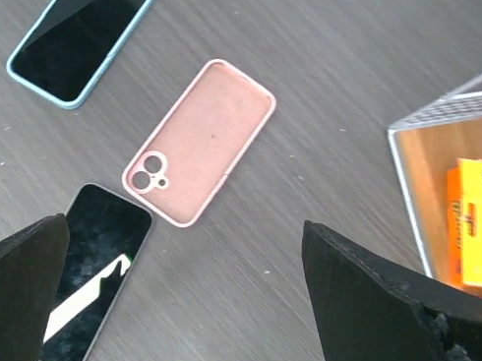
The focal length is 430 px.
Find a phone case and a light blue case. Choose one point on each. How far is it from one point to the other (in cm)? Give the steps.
Phone case: pixel (180, 166), depth: about 38.1 cm
Light blue case: pixel (67, 105), depth: about 37.6 cm
Difference across the image: about 11.4 cm
Depth difference = 38.1 - 37.6 = 0.5 cm
Straight-line distance = sqrt(difference across the image^2 + depth difference^2) = sqrt(11.4^2 + 0.5^2) = 11.4 cm
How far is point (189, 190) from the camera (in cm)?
37.7
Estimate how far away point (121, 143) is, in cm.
38.4
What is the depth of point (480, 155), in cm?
39.6
